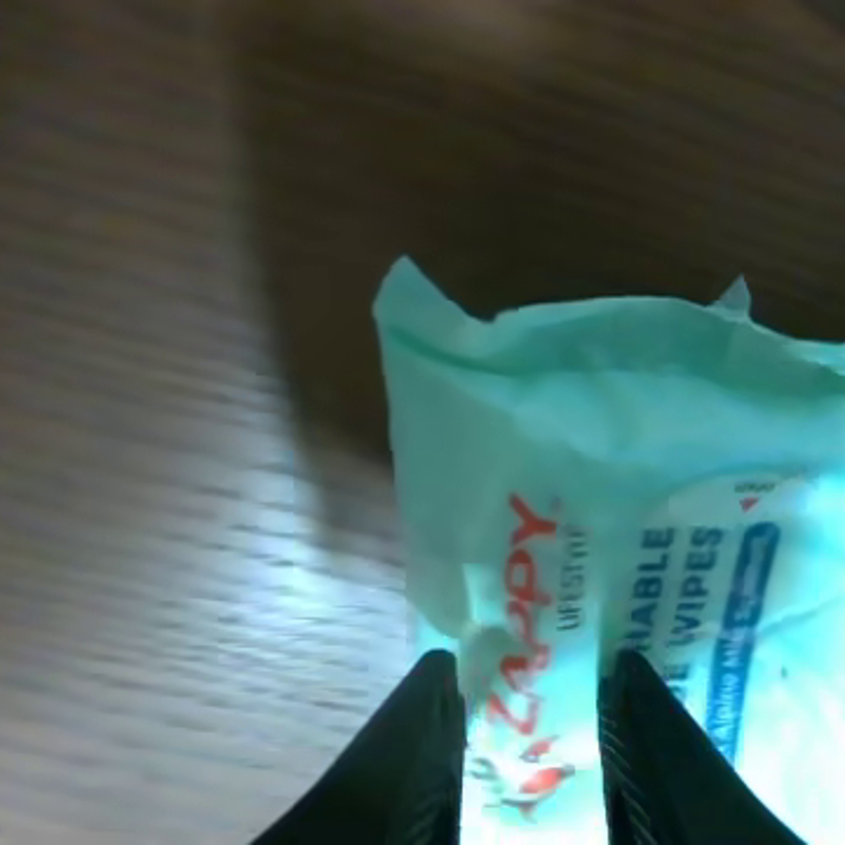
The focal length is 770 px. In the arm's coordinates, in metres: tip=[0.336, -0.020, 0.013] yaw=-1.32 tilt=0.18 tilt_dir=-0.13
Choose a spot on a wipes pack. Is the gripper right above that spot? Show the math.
Wipes pack: pixel (702, 489)
Spot straight below the gripper: (516, 693)
Gap right in the picture ≈ 0.022 m
Gap up in the picture ≈ 0.028 m
Picture right, in the arm's axes = (cos(yaw), sin(yaw)) = (cos(-1.32), sin(-1.32)) = (0.248, -0.969)
Picture up, in the arm's axes = (-sin(yaw), cos(yaw)) = (0.969, 0.248)
Move = gap right × picture right + gap up × picture up = 0.022 × (0.248, -0.969) + 0.028 × (0.969, 0.248) = (0.033, -0.014) m
Target = tip + move = (0.336, -0.020) + (0.033, -0.014) = (0.369, -0.034) m
Length of the move = √(0.033² + (-0.014)²) = 0.036 m
Lined up (within 0.02 m)? 0.036 ≥ 0.02, so no
